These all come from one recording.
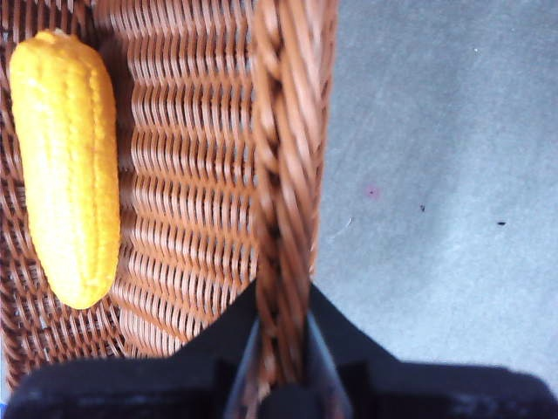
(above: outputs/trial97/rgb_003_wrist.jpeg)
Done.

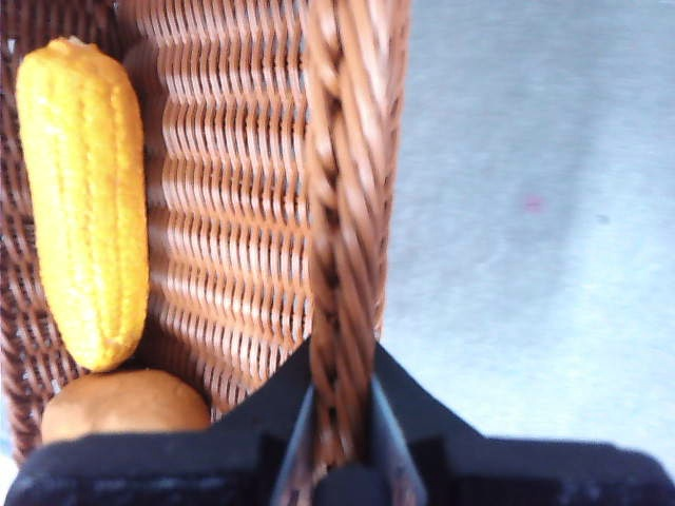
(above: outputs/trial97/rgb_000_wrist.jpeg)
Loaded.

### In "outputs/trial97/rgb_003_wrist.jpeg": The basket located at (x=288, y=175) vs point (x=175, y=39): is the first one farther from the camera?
no

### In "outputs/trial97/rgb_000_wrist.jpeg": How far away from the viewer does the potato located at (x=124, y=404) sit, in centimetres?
~19.7 centimetres

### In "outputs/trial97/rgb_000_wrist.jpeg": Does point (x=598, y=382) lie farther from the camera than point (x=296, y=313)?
yes

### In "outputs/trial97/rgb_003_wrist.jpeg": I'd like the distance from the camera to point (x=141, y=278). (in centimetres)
~21.4 centimetres

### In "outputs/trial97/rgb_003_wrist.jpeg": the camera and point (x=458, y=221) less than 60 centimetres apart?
yes

